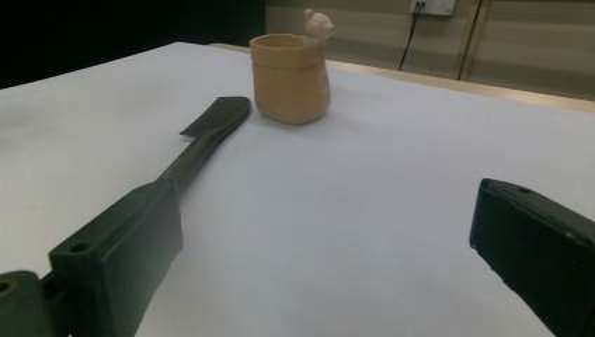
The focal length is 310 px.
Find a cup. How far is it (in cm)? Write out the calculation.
Position in the image: (291, 79)
Opposite edges: (252, 65), (326, 68)
Size in pixels = √((326 - 252)² + (68 - 65)²) = 74 px
Physical size ≈ 7.6 cm
Depth = focal length × physical size / size in pixels = 310 × 7.6 / 74 = 31.8 cm
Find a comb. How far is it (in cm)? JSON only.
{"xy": [204, 138], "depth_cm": 28.0}
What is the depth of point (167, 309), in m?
0.161
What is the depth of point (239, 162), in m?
0.271
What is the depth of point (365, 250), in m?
0.187
